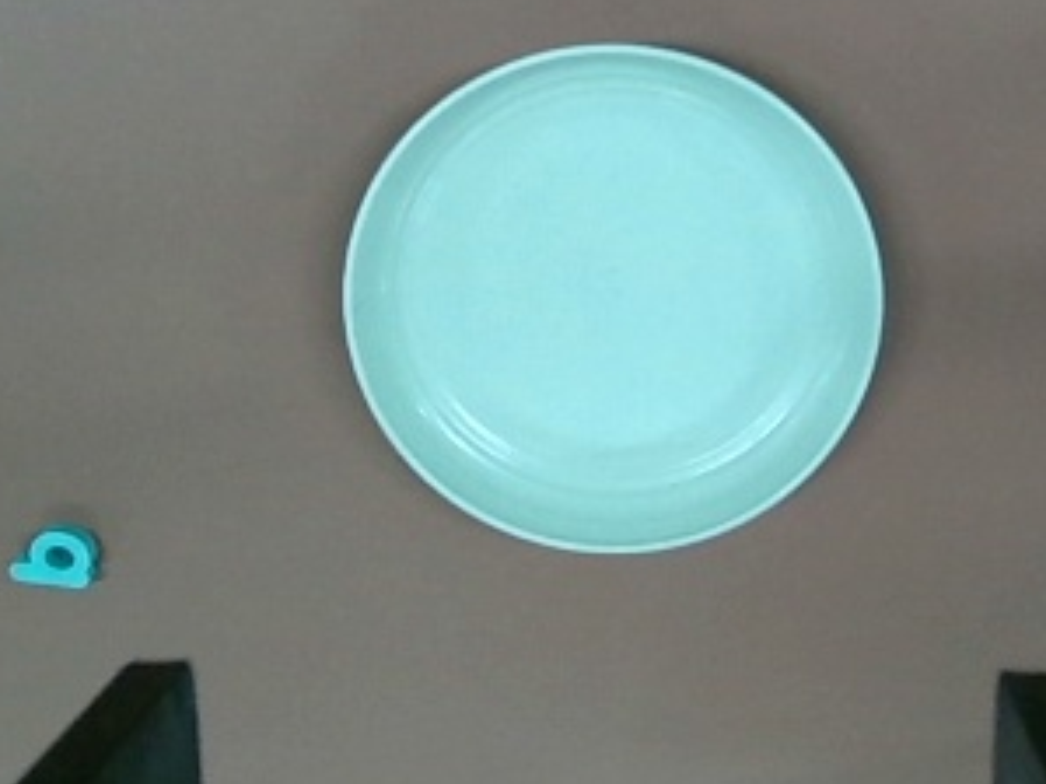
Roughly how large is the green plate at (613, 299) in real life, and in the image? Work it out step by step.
Real size ≈ 19.9 cm
Edge pixels: (344, 299), (883, 299)
Size in the image = 883 − 344 = 539 px
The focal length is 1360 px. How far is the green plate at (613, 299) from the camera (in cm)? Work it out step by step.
Distance = focal length × real size / size in the image = 1360 × 19.9 / 539 = 50.2 cm
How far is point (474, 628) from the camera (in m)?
0.563
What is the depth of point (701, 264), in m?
0.518
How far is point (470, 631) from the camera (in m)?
0.563
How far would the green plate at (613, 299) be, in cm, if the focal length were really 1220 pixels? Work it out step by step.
Distance = focal length × real size / size in the image = 1220 × 19.9 / 539 = 45.0 cm
